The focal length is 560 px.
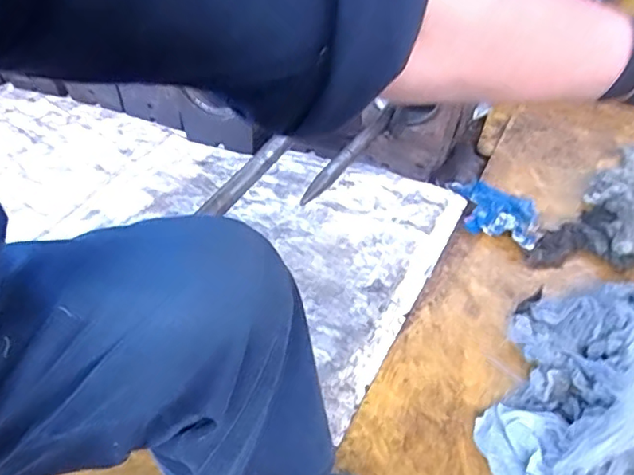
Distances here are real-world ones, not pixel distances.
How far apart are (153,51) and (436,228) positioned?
3.038 feet

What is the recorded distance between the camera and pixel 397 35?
0.260m

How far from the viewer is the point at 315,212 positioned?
119.0cm

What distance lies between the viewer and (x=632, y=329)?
831 mm

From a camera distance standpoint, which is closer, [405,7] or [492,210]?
[405,7]

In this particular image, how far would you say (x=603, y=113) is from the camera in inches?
56.51

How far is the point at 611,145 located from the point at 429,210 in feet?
1.638

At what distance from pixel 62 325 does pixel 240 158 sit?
1.025 metres

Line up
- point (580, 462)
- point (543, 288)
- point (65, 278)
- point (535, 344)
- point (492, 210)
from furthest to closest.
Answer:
point (492, 210) > point (543, 288) > point (535, 344) > point (580, 462) > point (65, 278)

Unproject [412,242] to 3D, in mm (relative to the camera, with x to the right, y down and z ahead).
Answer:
(185, 10, 1082)

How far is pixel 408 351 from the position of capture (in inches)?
35.21

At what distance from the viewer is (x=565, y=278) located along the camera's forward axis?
103.0 centimetres

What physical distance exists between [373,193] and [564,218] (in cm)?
39.4

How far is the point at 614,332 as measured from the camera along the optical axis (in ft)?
2.790

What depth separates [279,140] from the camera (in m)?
1.123

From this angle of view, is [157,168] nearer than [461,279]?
No

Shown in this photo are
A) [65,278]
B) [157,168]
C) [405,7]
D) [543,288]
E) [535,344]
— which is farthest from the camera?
[157,168]

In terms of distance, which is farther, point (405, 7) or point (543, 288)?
point (543, 288)

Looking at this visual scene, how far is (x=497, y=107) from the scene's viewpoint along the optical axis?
1.481 meters

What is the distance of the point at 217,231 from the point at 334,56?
17.1 cm

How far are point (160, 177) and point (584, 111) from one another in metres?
1.102

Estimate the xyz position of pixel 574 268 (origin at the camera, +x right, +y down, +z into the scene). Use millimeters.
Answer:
(482, 57, 1042)

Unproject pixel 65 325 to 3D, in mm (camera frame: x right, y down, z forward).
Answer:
(-163, 57, 360)
